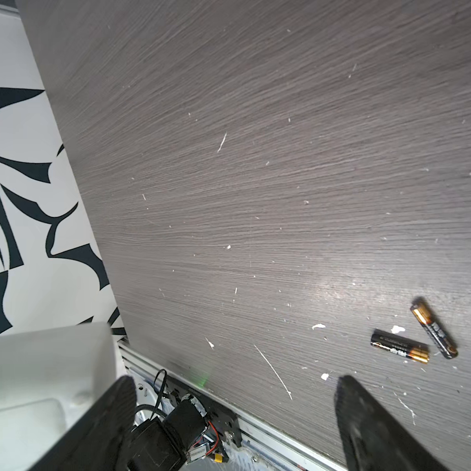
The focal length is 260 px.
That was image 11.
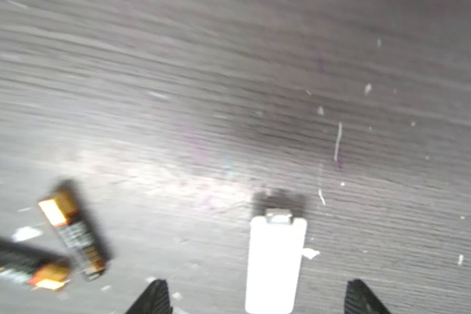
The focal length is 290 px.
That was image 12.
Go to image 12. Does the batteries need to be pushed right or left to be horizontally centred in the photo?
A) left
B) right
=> B)
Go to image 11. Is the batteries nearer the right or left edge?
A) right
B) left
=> A)
